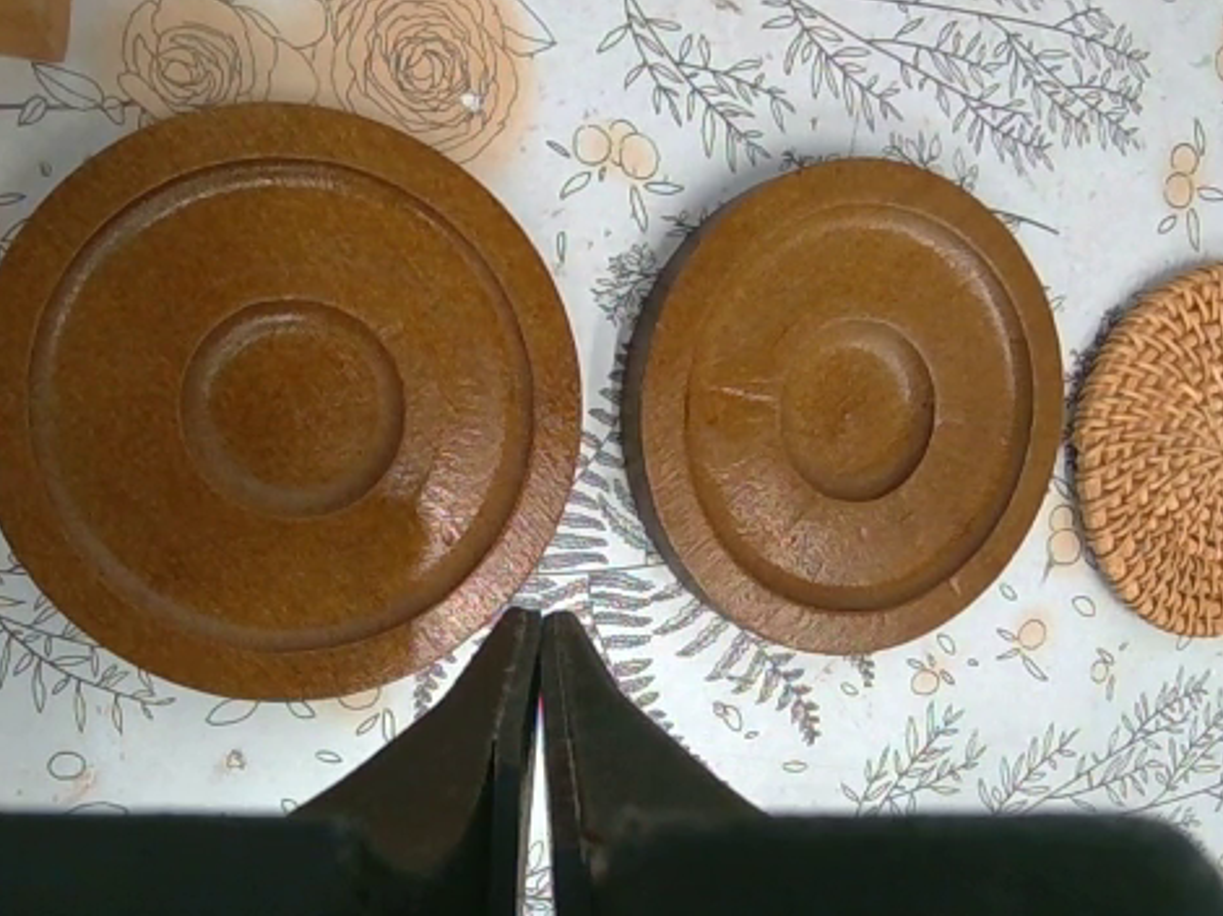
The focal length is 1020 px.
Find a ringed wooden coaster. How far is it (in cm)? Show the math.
Pixel: (274, 365)
Opposite edges: (275, 107), (275, 698)
Apparent size = 698 − 107 = 591 px
Real size ≈ 10.7 cm
Distance from the camera = focal length × real size ÷ apparent size = 1020 × 10.7 ÷ 591 = 18.5 cm
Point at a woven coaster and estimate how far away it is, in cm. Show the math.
Pixel: (1216, 422)
Opposite edges: (1216, 266), (1216, 633)
Apparent size = 633 − 266 = 367 px
Real size ≈ 9.7 cm
Distance from the camera = focal length × real size ÷ apparent size = 1020 × 9.7 ÷ 367 = 27.0 cm
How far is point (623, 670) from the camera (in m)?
0.22
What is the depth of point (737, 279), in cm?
21.1
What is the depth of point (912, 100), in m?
0.23
